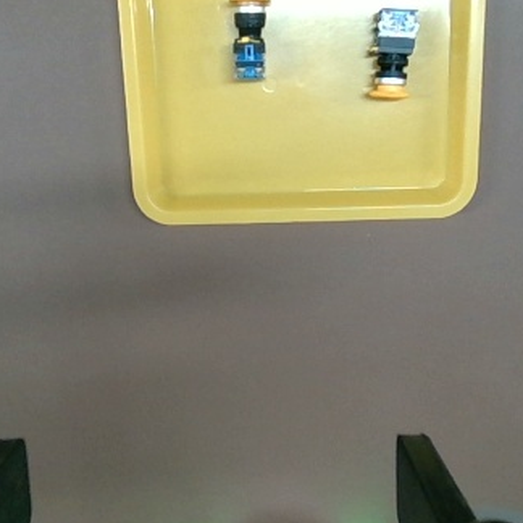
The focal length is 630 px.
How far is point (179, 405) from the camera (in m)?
0.69
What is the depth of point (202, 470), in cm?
71.1
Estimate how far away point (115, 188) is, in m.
0.64
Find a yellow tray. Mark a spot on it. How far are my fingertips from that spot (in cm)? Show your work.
Where the fingertips would meet: pixel (212, 447), depth ≈ 16.4 cm
Yellow tray: pixel (288, 146), depth ≈ 62.3 cm
Forward = object depth - fingertip depth = 62.3 - 16.4 = 45.9 cm
Right of the fingertips ≈ 4.5 cm
Down from the fingertips ≈ -13.4 cm
Distance = √(forward² + right² + down²) = √(45.9² + 4.5² + (-13.4)²) = 48.0 cm
